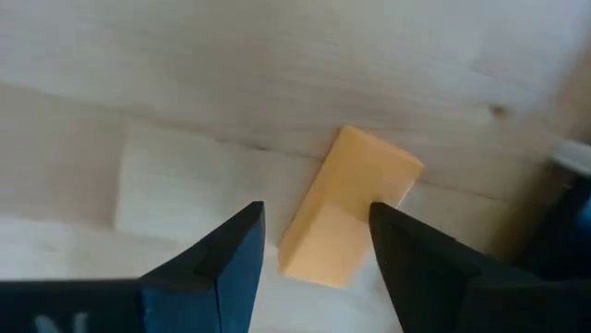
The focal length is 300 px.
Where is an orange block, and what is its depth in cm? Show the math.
Position in the image: (350, 205)
Opposite edges: (310, 281), (385, 141)
Span in the image = sqrt((385 - 310)**2 + (281 - 141)**2) = 159 px
True span ~ 6.3 cm
Distance = focal length * true span / span in the image = 300 * 6.3 / 159 = 11.9 cm
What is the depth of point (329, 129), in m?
0.111
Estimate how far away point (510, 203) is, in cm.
13.9
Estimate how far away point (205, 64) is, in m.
0.096
